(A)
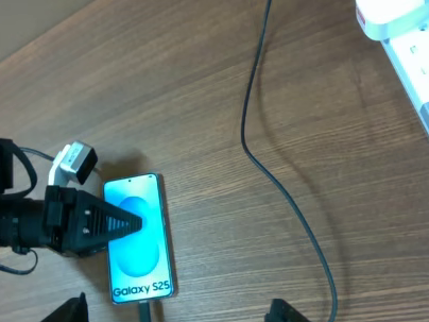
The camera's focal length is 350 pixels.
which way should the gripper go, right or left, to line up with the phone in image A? left
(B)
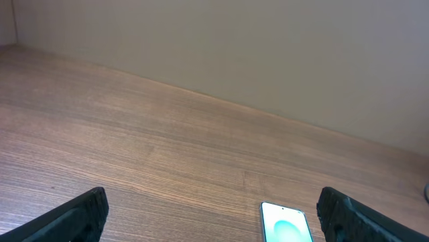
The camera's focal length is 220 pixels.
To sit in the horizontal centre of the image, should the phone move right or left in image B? left
